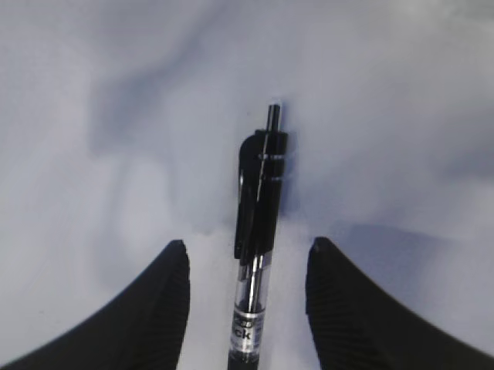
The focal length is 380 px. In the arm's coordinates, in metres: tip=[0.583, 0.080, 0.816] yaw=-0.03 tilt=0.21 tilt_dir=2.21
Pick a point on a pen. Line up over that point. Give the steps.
Pen: at (261, 157)
Spot straight below the gripper: (248, 232)
Gap right in the picture ≈ 0.003 m
Gap up in the picture ≈ 0.026 m
Picture right, in the arm's axes = (cos(yaw), sin(yaw)) = (cos(-0.03), sin(-0.03)) = (1.000, -0.030)
Picture up, in the arm's axes = (-sin(yaw), cos(yaw)) = (0.030, 1.000)
Move = gap right × picture right + gap up × picture up = 0.003 × (1.000, -0.030) + 0.026 × (0.030, 1.000) = (0.004, 0.026) m
Goal = tip + move = (0.583, 0.080) + (0.004, 0.026) = (0.587, 0.106) m
Length of the move = √(0.004² + 0.026²) = 0.026 m
Lined up before the move (within 0.02 m)? 0.026 ≥ 0.02, so no
